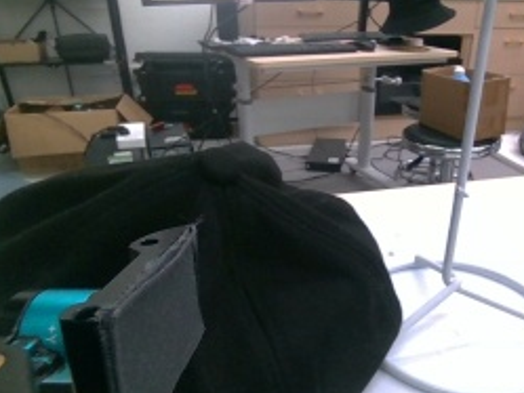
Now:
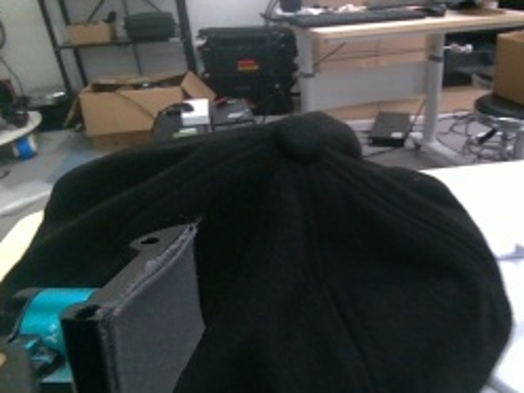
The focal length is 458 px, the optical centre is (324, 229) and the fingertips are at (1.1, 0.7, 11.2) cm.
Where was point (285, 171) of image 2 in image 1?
[206, 193]
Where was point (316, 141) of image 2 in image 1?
[233, 168]
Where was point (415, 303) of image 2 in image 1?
[314, 299]
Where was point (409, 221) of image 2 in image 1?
[311, 234]
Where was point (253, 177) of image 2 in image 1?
[180, 198]
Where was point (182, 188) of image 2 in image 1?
[118, 208]
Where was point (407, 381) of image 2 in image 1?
[305, 360]
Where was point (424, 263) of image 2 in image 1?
[322, 267]
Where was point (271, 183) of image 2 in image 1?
[195, 203]
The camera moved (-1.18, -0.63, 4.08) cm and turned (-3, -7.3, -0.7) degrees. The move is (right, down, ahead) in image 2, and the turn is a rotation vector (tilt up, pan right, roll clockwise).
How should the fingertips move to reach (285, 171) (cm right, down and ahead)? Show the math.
In image 1: (206, 193)
Lens distortion: small
Without the rotation = (206, 193) rotated by (3, 7.3, 0.7) degrees = (267, 169)
Parallax in x = 267 - 285 = -18 px
Pixels from centre = 267 - 324 = -57 px
Depth = (focal length * move right - pixels from centre * move ahead) / parallax = (458 * (-1.18) - (-57) * 4.08) / (-18) = (-540.44 - (-232.56)) / (-18) = -307.88 / (-18) = 17.1 cm
Right of the camera = (x - centre x) * depth / focal length = (285 - 324) * 17.1 / 458 = -1.5 cm
Down from the camera = (y - centre y) * depth / focal length = (171 - 229) * 17.1 / 458 = -2.2 cm
Offset = (right, down, depth) - fingertips = (-1.5, -2.2, 17.1) - (1.1, 0.7, 11.2) = (-2.6, -2.9, 5.9) cm
Would the fingertips close on that exact spot? no
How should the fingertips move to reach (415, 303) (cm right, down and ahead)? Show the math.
In image 1: (314, 299)
Lens distortion: small
Without the rotation = (314, 299) rotated by (3, 7.3, 0.7) degrees = (372, 275)
Parallax in x = 372 - 415 = -43 px
Pixels from centre = 372 - 324 = 48 px
Depth = (focal length * move right - pixels from centre * move ahead) / parallax = (458 * (-1.18) - 48 * 4.08) / (-43) = (-540.44 - 195.84) / (-43) = -736.28 / (-43) = 17.1 cm
Right of the camera = (x - centre x) * depth / focal length = (415 - 324) * 17.1 / 458 = 3.4 cm
Down from the camera = (y - centre y) * depth / focal length = (303 - 229) * 17.1 / 458 = 2.8 cm
Offset = (right, down, depth) - fingertips = (3.4, 2.8, 17.1) - (1.1, 0.7, 11.2) = (2.3, 2.1, 5.9) cm
Would the fingertips close on that exact spot? no
